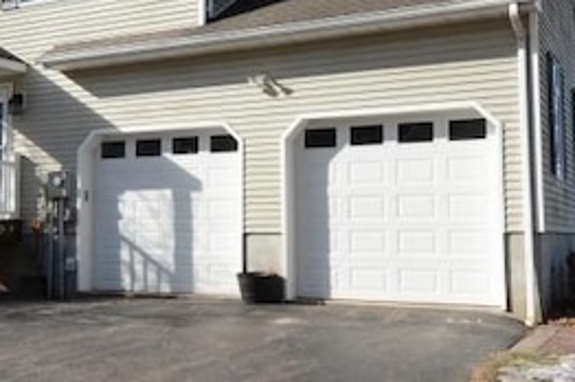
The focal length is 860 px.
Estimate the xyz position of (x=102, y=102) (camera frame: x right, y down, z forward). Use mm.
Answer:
(-2887, -1384, 13136)

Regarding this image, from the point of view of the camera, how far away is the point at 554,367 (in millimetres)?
7221

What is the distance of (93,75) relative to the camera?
1324 centimetres

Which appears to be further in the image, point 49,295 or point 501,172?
point 49,295

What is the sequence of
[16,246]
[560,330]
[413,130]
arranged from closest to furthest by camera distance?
[560,330] → [413,130] → [16,246]

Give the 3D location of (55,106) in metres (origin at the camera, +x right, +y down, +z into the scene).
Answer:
(-3.71, -1.36, 13.46)

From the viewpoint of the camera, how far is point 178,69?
1261cm

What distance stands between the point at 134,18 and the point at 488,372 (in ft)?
27.8

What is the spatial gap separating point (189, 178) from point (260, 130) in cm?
145

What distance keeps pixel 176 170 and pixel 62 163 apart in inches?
75.9

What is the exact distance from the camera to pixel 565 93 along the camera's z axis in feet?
46.3

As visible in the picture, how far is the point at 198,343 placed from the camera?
27.6 ft

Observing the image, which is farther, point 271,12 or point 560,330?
point 271,12

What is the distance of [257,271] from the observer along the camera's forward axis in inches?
471

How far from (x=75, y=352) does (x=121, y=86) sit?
603 centimetres

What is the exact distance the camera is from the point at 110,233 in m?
13.3

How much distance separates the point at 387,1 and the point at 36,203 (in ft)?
20.5

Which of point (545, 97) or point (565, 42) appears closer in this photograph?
point (545, 97)

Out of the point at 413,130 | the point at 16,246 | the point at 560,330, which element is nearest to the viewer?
the point at 560,330

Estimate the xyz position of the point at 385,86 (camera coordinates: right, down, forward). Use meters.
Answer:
(1.24, -1.36, 11.42)

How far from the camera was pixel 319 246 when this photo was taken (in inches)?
470

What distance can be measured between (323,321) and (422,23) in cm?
394

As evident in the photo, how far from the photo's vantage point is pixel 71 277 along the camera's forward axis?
13115 mm
